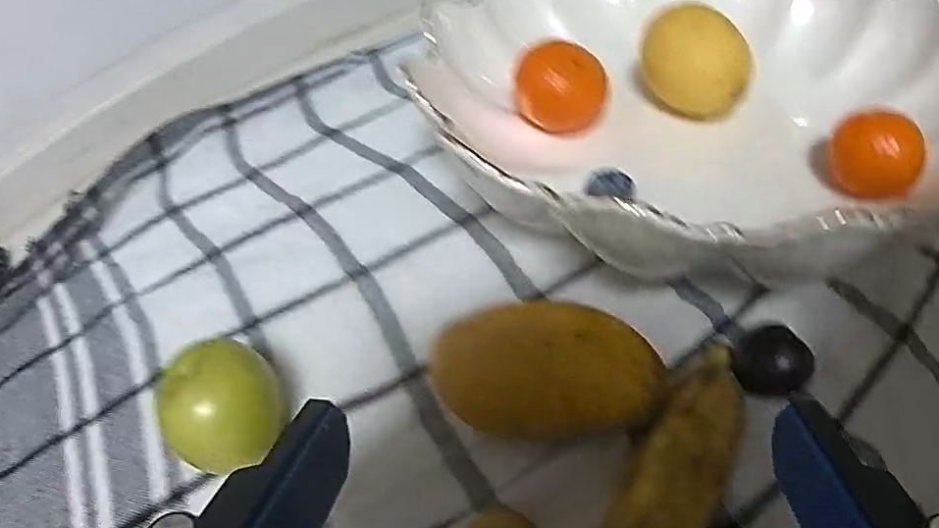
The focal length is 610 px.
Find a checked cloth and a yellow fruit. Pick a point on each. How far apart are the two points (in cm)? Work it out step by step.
Checked cloth: at (302, 217), depth: about 28.9 cm
Yellow fruit: at (543, 367), depth: about 17.9 cm
Gap in the image plane: about 13.6 cm
Depth gap = 28.9 - 17.9 = 11.0 cm
Total distance = sqrt(gap in the image plane^2 + depth gap^2) = sqrt(13.6^2 + 11.0^2) = 17.5 cm
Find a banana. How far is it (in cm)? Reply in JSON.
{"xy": [678, 469], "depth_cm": 16.1}
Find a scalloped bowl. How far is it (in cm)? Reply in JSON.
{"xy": [733, 190], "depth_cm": 26.6}
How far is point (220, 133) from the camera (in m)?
0.341
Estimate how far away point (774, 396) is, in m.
0.193
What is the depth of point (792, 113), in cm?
30.8
